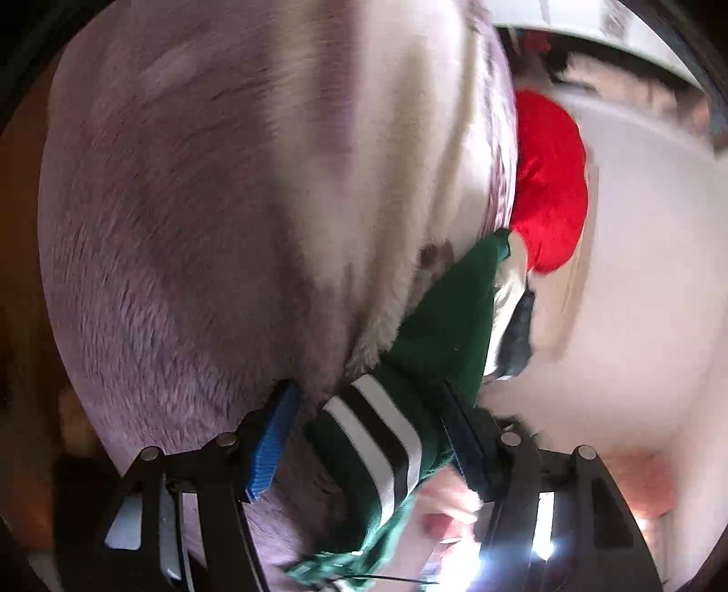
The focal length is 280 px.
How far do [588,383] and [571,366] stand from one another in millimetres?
228

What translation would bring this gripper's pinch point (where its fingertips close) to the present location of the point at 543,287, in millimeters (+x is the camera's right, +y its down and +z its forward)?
(1176, -188, 1422)

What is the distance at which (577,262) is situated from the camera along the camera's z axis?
138.3 centimetres

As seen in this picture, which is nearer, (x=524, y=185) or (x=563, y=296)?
(x=524, y=185)

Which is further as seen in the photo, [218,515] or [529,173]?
[529,173]

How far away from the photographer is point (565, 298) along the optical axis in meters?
1.490

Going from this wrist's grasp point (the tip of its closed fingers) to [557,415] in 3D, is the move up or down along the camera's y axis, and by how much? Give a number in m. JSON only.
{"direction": "down", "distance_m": 0.823}

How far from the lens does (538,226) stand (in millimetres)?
954

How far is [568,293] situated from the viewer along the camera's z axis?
146.7 cm

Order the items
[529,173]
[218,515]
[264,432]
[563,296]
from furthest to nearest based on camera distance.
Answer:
1. [563,296]
2. [529,173]
3. [264,432]
4. [218,515]

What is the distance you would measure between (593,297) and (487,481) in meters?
2.068

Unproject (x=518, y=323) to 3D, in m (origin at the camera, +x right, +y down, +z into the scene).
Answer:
(0.413, 0.033, 0.667)

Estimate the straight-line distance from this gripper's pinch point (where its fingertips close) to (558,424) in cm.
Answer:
250.2

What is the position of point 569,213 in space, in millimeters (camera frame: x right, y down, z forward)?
(983, -465, 1009)

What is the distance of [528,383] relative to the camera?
1861mm

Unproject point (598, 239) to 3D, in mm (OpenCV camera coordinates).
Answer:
(1546, -473, 1319)

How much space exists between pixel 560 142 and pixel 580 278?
0.936m

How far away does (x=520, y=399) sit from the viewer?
1.936 metres

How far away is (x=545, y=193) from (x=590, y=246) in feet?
2.621

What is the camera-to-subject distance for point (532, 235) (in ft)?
3.201

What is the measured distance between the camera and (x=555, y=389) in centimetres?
174.2

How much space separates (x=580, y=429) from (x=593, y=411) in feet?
0.683

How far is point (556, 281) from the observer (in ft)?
4.885

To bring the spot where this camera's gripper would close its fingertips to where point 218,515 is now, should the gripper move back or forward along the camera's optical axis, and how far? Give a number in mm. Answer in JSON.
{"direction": "back", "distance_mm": 84}

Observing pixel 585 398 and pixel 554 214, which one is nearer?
pixel 554 214

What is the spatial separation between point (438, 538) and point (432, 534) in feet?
0.143

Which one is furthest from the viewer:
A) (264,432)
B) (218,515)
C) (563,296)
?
(563,296)
